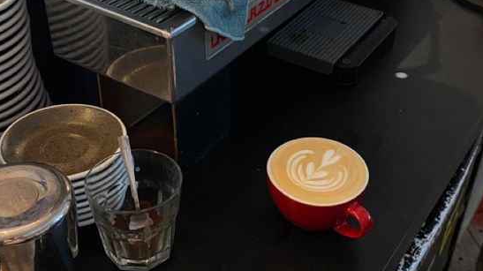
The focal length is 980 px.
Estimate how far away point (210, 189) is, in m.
0.96
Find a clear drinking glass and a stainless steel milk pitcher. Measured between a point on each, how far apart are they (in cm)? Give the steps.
Clear drinking glass: at (144, 223), depth ≈ 85.4 cm
Stainless steel milk pitcher: at (18, 250), depth ≈ 74.7 cm
Difference across the image ≈ 8.4 cm
Depth difference = 85.4 − 74.7 = 10.7 cm
Distance = √(difference across the image² + depth difference²) = √(8.4² + 10.7²) = 13.6 cm
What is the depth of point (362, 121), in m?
1.05
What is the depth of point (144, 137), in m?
0.97
